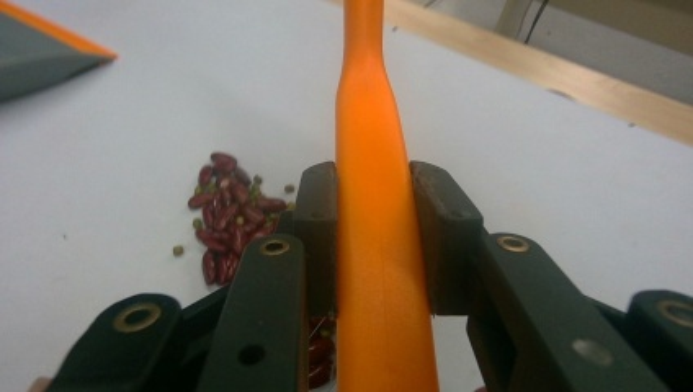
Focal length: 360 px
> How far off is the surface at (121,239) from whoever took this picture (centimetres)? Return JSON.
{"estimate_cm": 16.9}
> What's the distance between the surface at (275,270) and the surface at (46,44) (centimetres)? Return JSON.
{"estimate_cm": 29.0}
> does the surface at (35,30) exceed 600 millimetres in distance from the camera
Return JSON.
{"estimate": false}
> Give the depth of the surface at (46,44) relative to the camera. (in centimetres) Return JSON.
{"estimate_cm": 24.5}
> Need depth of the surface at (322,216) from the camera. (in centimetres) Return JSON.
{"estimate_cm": 7.8}
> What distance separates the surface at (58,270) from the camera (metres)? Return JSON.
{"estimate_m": 0.158}
